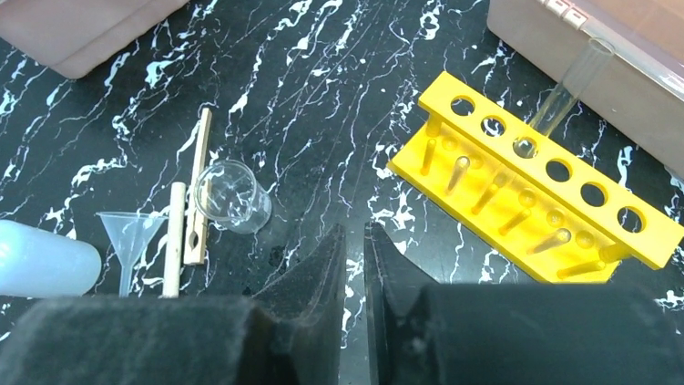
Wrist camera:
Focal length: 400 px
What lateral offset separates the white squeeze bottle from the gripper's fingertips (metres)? 0.262m left
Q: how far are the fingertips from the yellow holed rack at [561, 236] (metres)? 0.232m
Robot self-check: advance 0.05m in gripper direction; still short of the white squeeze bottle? yes
